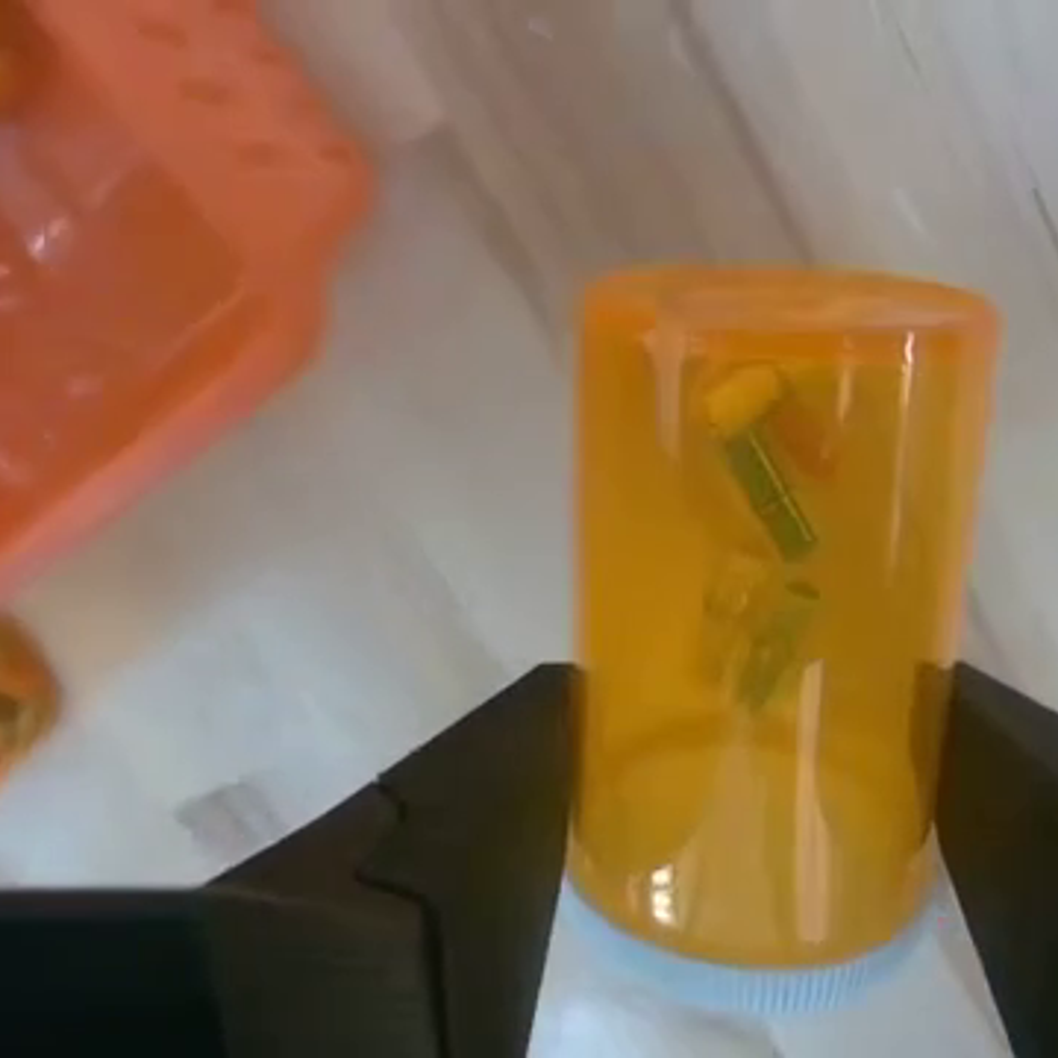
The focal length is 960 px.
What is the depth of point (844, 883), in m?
0.09
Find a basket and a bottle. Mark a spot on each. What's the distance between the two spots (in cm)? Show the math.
Basket: at (19, 289), depth ≈ 15.1 cm
Bottle: at (783, 386), depth ≈ 8.3 cm
Offset across the image ≈ 11.6 cm
Depth offset = 15.1 − 8.3 = 6.8 cm
Straight-line distance = √(offset across the image² + depth offset²) = √(11.6² + 6.8²) = 13.4 cm
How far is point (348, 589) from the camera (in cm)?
16.9
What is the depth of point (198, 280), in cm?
14.6
